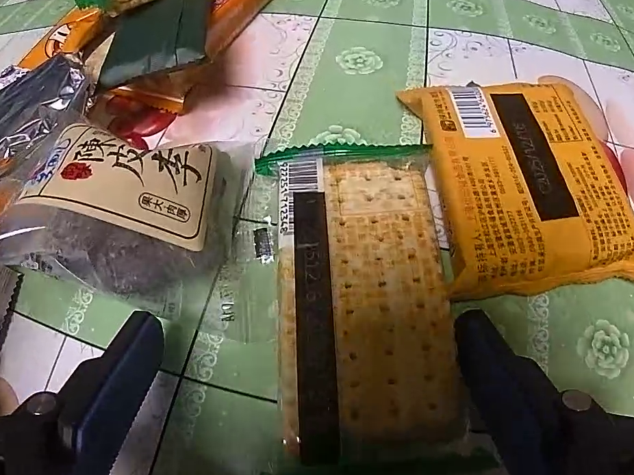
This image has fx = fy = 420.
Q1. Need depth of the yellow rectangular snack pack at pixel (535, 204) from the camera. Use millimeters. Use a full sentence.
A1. The yellow rectangular snack pack at pixel (535, 204) sits 120 mm from the camera.

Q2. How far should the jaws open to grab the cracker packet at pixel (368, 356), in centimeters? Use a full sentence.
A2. A gripper closing on the cracker packet at pixel (368, 356) needs an opening of about 4.5 cm.

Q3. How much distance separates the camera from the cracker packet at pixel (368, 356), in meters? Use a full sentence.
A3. The cracker packet at pixel (368, 356) sits 0.100 m from the camera.

